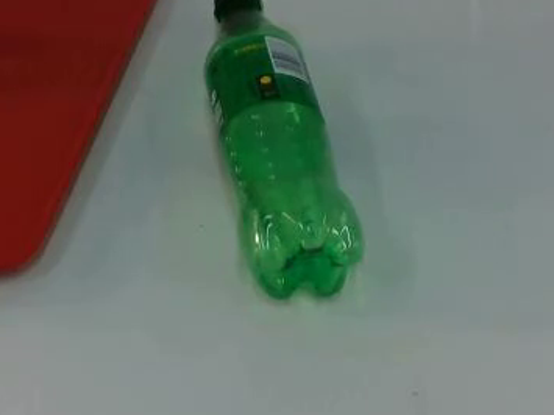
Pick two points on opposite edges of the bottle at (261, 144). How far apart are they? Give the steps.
Real size ≈ 5.5 cm
Edges: (226, 156), (323, 124)
Size in pixels = √((323 - 226)² + (156 - 124)²) = 102 px
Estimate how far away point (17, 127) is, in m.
0.58
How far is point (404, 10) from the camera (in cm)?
65.4
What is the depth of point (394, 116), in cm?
58.4
